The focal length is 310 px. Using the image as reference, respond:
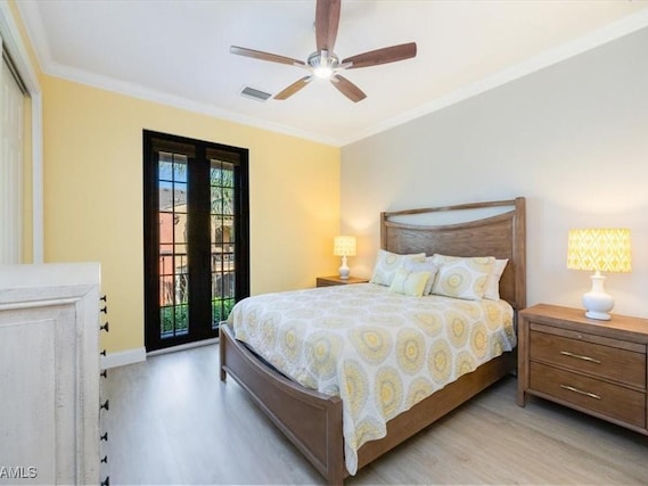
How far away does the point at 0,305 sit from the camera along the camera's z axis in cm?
74

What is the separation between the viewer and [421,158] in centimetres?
372

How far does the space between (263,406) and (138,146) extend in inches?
112

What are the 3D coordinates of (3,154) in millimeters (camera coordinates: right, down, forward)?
(-2132, -592, 2048)

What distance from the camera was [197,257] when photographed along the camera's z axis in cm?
363

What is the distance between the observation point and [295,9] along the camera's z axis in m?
2.13

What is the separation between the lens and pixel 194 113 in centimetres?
356

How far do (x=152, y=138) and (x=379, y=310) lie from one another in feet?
9.74

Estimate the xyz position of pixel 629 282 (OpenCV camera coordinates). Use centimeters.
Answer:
(221, 29, 226)

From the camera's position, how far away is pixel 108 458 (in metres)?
1.76

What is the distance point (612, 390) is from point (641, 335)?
400mm

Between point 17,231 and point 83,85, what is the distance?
151 cm

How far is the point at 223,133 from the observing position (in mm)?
3788

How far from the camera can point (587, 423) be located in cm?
212

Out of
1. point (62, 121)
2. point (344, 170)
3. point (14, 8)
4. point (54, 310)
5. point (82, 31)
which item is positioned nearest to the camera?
point (54, 310)

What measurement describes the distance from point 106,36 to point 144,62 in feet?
1.13

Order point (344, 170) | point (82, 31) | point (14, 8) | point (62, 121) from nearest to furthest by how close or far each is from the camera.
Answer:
1. point (14, 8)
2. point (82, 31)
3. point (62, 121)
4. point (344, 170)

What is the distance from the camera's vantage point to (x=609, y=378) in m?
1.93

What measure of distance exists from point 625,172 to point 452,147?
147 cm

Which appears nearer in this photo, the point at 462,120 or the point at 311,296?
the point at 311,296

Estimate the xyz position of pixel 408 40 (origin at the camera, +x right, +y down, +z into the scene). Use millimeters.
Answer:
(660, -1591, 2432)

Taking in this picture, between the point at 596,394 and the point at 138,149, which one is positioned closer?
the point at 596,394
